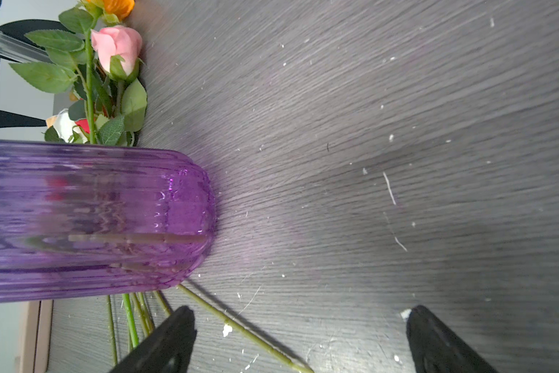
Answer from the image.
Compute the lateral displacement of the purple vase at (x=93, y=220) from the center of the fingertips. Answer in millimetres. left 124 mm
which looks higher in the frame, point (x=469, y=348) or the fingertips the fingertips
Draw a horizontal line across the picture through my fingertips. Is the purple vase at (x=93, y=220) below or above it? above
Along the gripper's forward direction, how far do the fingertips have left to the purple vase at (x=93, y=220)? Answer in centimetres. 5.8 cm
